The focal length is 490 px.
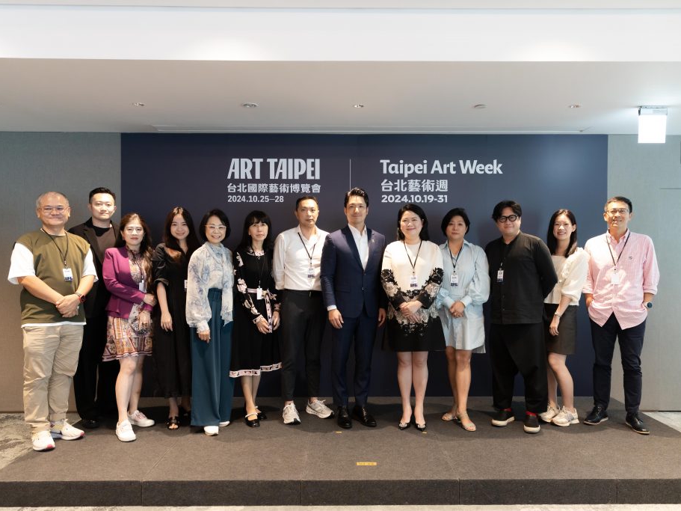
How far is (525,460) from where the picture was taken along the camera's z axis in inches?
122

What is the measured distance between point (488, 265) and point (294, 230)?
1554mm

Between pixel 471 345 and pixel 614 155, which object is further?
pixel 614 155

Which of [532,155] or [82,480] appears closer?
[82,480]

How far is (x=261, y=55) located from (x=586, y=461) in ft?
10.6

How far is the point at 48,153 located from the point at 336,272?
2.96 m

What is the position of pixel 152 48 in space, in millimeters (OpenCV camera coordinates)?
(-1108, -1223, 2846)

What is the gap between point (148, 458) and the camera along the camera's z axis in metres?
3.11

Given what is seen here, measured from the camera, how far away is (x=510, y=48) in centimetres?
290

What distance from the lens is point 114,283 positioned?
3427mm

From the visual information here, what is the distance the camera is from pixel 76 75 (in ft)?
10.1

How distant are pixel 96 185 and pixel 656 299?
5252mm

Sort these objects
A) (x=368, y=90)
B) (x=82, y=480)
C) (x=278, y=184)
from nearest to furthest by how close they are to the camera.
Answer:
(x=82, y=480)
(x=368, y=90)
(x=278, y=184)

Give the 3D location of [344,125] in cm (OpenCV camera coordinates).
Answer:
(3, -114, 426)

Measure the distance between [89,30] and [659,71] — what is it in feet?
11.4

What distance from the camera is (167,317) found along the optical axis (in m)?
3.50

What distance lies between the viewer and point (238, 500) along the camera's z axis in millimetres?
2812

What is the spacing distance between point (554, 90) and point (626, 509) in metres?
2.68

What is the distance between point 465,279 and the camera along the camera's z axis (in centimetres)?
370

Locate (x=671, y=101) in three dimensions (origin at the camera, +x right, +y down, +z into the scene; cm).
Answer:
(244, -113, 362)

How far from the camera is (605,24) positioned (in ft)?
9.62

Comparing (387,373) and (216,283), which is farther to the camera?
(387,373)

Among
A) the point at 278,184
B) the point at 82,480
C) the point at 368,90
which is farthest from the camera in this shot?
the point at 278,184
